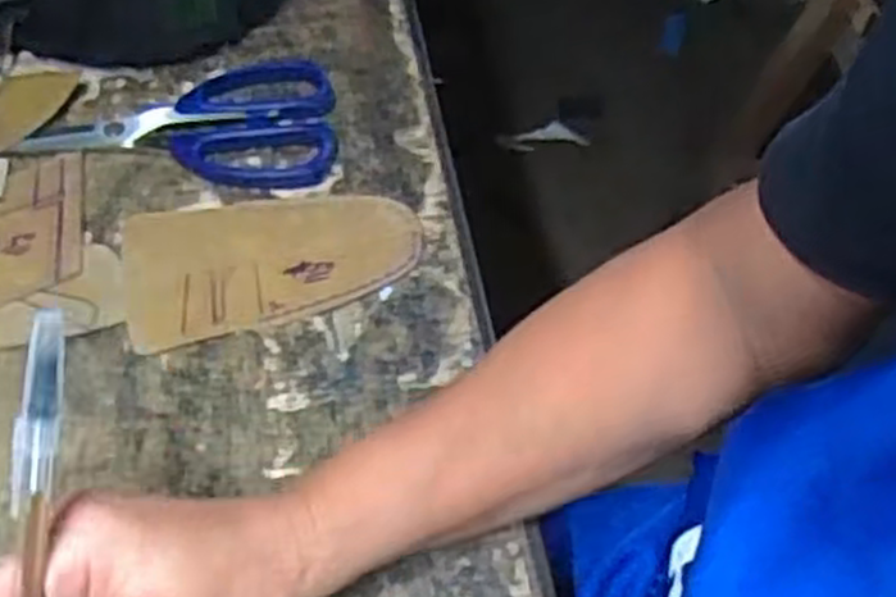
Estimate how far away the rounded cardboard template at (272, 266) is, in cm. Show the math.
Opposite edges: (121, 287), (423, 249)
Real span ≈ 14.0 cm
Span in the image = √((423 − 121)² + (287 − 249)²) = 304 px
Focal length ≈ 1030 px
Distance = focal length × real span / span in the image = 1030 × 14.0 / 304 = 47.4 cm
